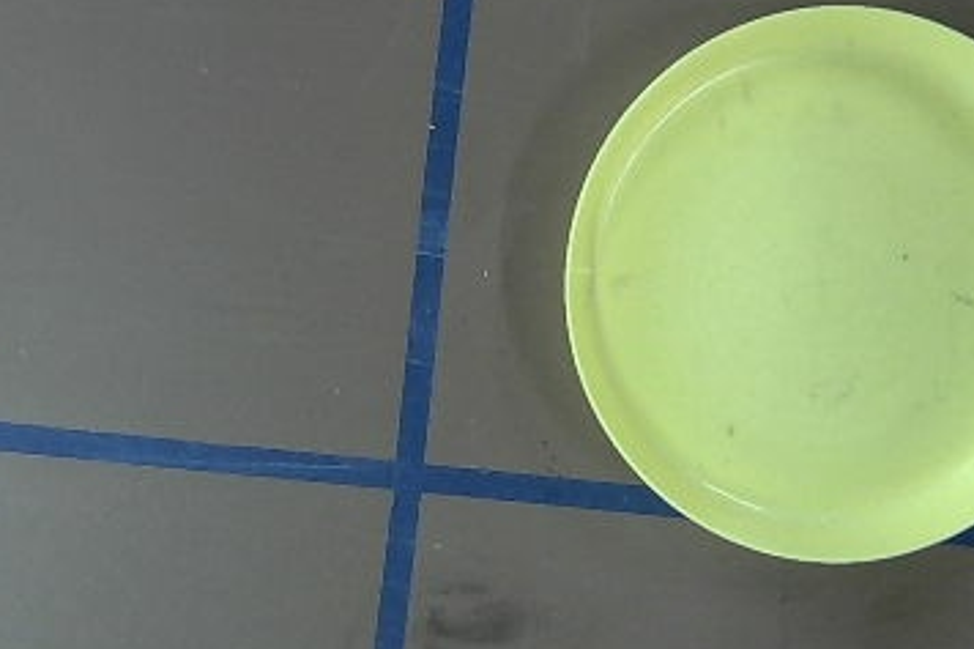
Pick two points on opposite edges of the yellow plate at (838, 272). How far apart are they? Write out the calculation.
Physical size ≈ 18.5 cm
Opposite edges: (838, 6), (838, 560)
Size in pixels = 560 − 6 = 554 px
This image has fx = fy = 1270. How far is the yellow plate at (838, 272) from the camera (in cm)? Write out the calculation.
Distance from the camera = focal length × physical size / size in pixels = 1270 × 18.5 / 554 = 42.4 cm
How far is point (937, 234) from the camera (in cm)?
43.3
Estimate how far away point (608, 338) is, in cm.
42.8
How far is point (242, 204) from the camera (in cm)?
42.8
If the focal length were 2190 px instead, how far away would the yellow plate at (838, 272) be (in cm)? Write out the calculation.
Distance from the camera = focal length × physical size / size in pixels = 2190 × 18.5 / 554 = 73.1 cm
